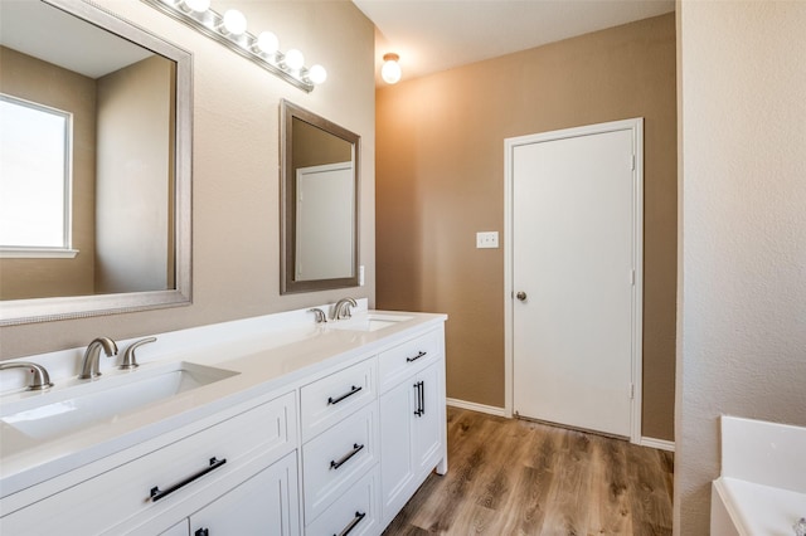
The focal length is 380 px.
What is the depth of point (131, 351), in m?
1.10
